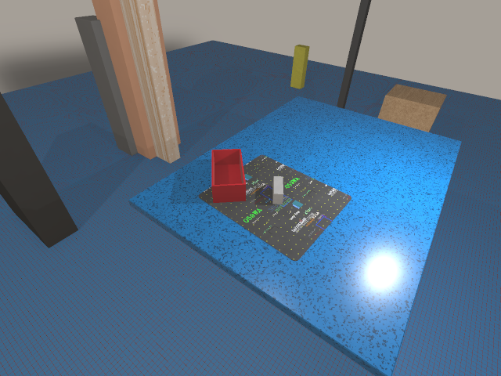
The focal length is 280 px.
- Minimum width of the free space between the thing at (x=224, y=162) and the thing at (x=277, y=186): 86 millimeters
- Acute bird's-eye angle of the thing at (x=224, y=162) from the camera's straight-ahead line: 7 deg
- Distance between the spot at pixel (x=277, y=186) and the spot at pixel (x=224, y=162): 253 millimeters
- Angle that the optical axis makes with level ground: 40 deg
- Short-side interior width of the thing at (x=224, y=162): 93 millimeters
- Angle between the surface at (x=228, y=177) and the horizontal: 0 deg
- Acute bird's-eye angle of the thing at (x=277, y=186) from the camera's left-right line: 86 deg
